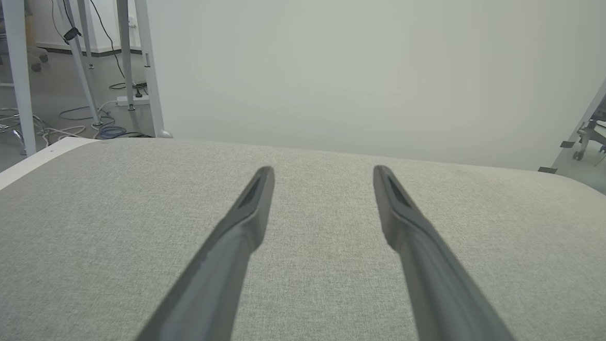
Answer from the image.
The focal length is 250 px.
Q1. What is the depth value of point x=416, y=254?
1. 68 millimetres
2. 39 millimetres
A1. 1

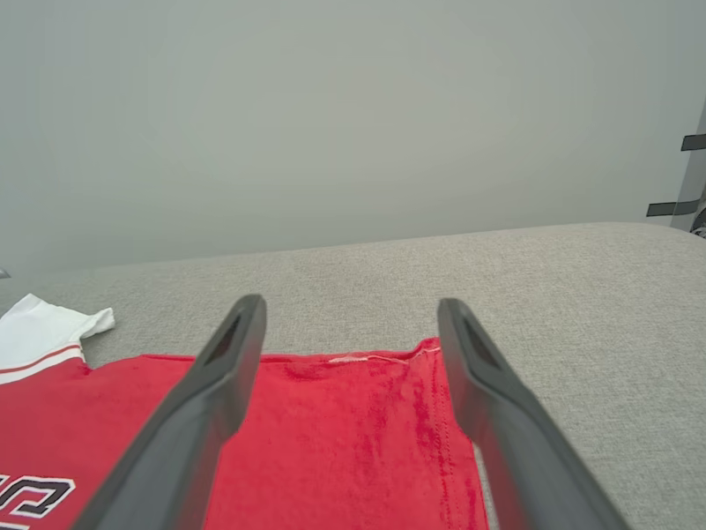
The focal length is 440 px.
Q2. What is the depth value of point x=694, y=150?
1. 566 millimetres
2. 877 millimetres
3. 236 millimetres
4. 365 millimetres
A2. 1

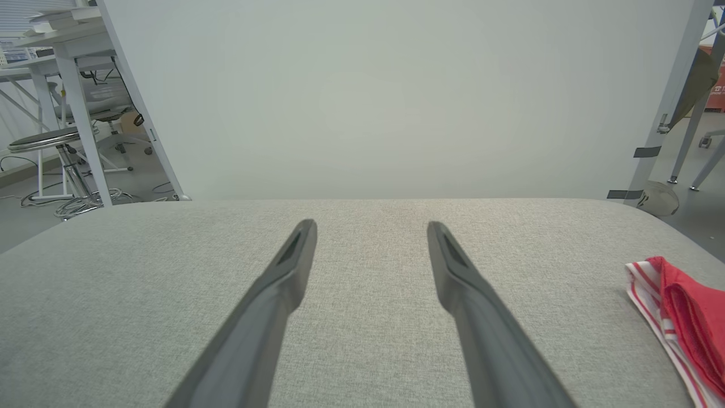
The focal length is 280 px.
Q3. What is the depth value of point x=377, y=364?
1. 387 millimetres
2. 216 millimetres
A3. 2

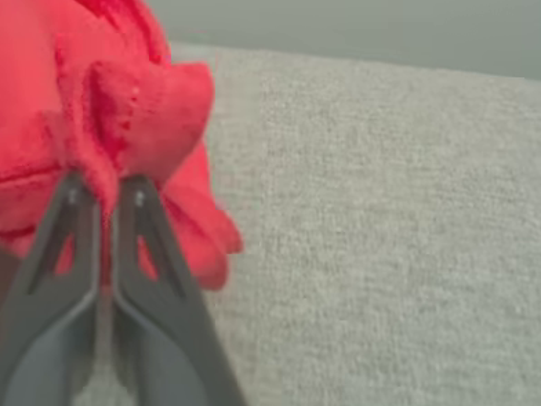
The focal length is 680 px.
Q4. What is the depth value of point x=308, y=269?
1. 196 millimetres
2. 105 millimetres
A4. 1

